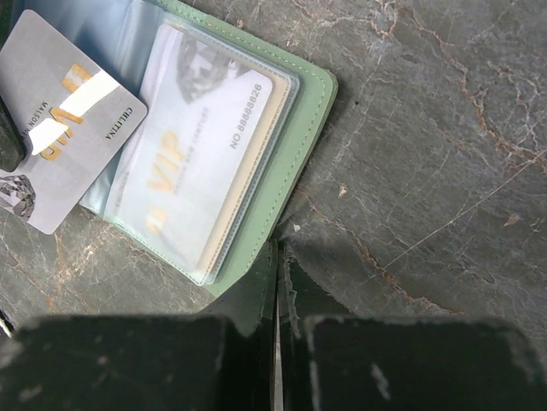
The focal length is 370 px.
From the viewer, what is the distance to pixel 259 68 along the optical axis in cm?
13.0

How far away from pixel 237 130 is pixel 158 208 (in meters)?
0.050

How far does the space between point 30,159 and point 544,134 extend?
0.197m

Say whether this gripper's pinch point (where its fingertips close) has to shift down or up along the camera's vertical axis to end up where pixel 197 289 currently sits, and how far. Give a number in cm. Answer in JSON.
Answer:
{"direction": "down", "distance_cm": 2.2}

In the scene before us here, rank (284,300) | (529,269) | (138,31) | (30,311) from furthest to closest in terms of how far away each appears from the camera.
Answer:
(30,311)
(138,31)
(529,269)
(284,300)

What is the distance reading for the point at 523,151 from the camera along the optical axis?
0.380ft

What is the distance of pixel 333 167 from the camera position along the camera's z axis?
13.8 centimetres

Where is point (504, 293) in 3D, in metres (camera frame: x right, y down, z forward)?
(0.081, 0.031, 0.127)

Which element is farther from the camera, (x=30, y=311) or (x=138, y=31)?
(x=30, y=311)

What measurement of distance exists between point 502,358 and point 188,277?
6.18 inches

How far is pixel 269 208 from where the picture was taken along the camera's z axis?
0.144m

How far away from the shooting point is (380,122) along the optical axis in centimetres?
12.9

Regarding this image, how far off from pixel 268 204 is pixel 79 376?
115 mm

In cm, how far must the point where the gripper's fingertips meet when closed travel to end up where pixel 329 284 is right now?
2.6

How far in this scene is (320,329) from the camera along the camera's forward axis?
33 millimetres

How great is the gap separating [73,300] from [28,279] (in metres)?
0.034

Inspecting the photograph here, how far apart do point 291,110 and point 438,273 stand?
8.0 centimetres

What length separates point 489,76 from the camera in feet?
0.376

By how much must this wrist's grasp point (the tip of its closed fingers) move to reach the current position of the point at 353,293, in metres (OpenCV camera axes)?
(0.030, 0.018, -0.002)

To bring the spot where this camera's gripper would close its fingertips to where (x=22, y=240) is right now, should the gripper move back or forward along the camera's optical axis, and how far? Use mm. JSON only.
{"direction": "forward", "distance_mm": 60}

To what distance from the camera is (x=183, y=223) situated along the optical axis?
0.507ft

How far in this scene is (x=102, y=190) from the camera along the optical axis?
6.65 inches

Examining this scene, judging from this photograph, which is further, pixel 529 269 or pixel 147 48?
pixel 147 48

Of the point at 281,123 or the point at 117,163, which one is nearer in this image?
the point at 281,123

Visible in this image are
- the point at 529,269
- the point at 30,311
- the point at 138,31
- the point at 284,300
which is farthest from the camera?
the point at 30,311

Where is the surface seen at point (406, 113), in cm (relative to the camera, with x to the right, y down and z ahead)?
(4.6, -3.2, 12.5)

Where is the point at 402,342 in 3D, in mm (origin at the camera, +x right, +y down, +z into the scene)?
(11, 12, 32)
